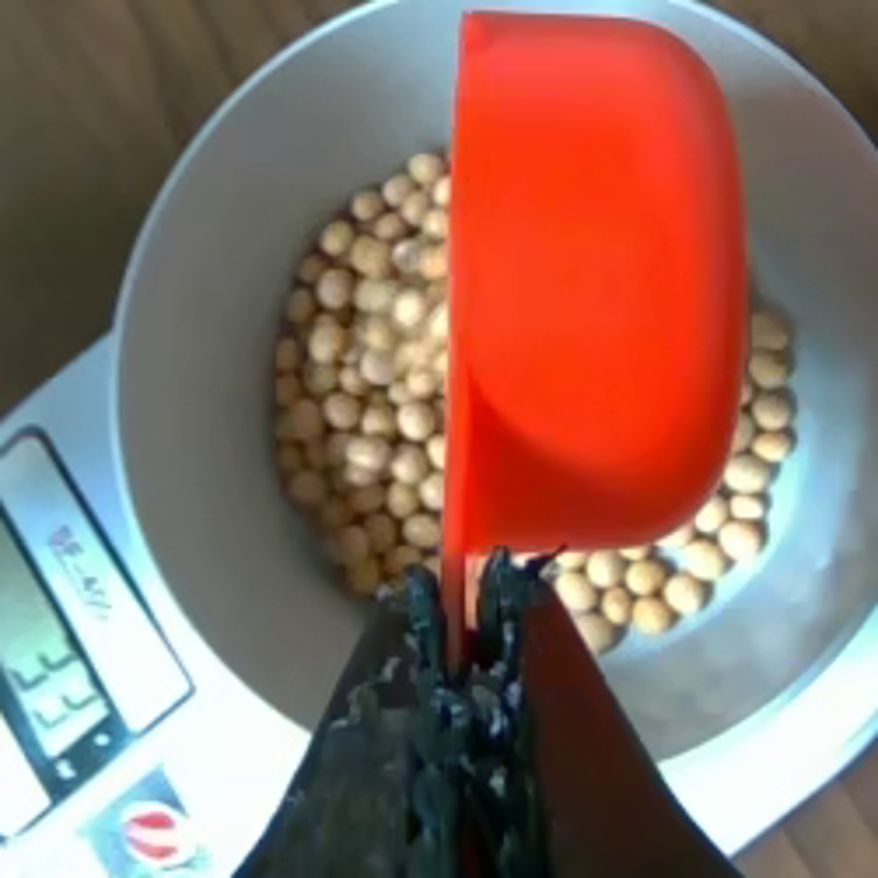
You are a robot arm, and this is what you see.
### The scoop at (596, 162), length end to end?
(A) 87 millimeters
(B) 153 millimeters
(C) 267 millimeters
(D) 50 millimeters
(D)

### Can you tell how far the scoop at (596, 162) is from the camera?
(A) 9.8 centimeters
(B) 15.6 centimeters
(A)

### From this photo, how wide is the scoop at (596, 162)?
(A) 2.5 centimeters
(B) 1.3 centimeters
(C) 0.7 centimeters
(A)

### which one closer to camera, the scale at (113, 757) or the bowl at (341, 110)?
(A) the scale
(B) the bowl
(B)

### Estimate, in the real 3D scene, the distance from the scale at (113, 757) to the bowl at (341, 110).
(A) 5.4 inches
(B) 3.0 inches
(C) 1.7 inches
(A)

